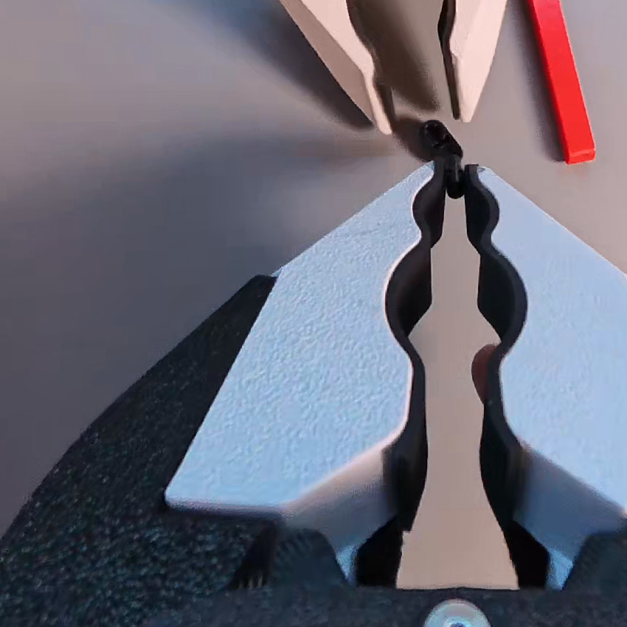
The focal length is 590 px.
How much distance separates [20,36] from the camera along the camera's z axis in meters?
0.191

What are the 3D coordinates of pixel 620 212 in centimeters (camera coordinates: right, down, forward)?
(9.3, -3.0, 15.9)

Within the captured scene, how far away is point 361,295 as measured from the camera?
3.68 inches

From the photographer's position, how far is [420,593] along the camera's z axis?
0.056 m

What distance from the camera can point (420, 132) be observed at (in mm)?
169

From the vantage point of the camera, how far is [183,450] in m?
0.078

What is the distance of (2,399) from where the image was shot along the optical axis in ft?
0.643

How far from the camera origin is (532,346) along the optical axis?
3.14 inches

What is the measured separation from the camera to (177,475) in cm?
7.6

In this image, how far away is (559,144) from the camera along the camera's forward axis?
6.37 inches

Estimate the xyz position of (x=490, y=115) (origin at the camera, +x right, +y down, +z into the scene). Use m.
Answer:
(0.054, -0.060, 0.165)

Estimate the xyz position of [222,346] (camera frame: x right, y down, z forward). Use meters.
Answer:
(-0.011, 0.004, 0.090)
